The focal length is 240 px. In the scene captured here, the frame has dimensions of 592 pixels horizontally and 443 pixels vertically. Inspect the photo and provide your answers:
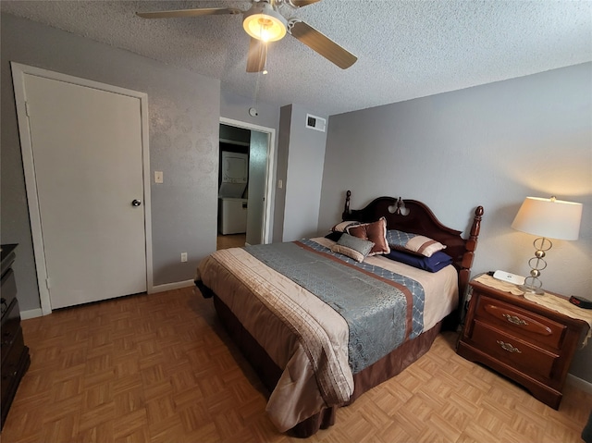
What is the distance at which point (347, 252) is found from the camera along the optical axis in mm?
2441

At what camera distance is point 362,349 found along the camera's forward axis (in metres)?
1.36

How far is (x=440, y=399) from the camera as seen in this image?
5.27 feet

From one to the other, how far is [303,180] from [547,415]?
3143mm

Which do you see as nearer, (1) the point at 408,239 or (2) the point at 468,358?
(2) the point at 468,358

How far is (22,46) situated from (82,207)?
122cm

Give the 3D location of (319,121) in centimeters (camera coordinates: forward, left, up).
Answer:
(360, -35, 147)

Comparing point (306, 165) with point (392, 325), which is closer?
point (392, 325)

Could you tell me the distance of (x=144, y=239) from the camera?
2508 millimetres

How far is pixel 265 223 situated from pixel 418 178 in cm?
216

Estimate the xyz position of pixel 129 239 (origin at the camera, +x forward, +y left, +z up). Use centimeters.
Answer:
(243, 165, -17)

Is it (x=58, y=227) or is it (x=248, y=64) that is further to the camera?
(x=58, y=227)

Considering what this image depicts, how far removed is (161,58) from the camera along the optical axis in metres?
2.24

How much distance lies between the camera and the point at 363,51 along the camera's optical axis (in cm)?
182

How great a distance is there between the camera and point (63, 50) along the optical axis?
1.91 meters

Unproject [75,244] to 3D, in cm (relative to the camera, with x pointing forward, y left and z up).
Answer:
(220, 198, -21)

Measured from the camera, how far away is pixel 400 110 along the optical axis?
2.81 meters

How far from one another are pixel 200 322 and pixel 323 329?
4.84 feet

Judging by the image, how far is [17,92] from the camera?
1804 mm

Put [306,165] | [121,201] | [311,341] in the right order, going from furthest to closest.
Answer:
[306,165]
[121,201]
[311,341]

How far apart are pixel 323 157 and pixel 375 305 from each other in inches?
107

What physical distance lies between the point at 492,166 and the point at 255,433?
270cm

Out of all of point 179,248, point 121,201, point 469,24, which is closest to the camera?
point 469,24
